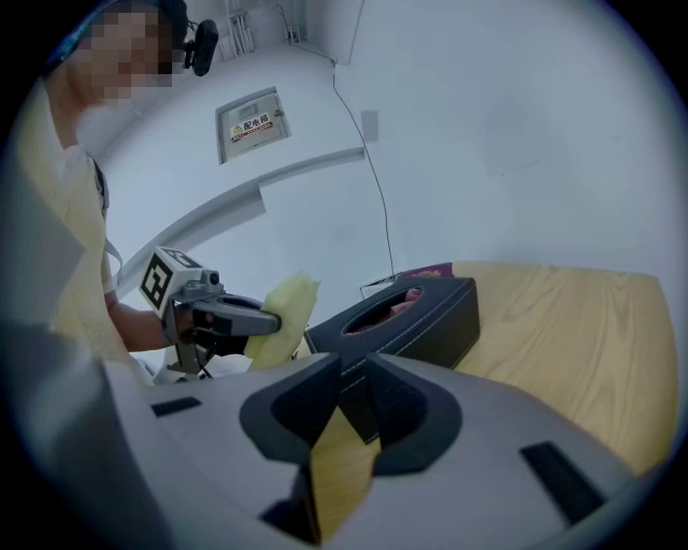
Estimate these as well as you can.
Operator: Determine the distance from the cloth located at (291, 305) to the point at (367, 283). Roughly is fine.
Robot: 82 cm
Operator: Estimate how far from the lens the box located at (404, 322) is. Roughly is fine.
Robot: 15 cm
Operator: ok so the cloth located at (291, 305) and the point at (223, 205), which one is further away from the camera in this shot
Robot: The point at (223, 205)
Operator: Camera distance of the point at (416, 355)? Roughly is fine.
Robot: 14 cm
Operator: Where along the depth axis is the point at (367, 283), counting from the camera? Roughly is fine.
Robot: 99 cm
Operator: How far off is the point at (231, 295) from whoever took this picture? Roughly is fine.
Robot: 21 cm
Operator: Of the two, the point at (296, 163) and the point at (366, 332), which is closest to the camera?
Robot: The point at (366, 332)
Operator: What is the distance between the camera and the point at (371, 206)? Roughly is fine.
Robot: 92 cm
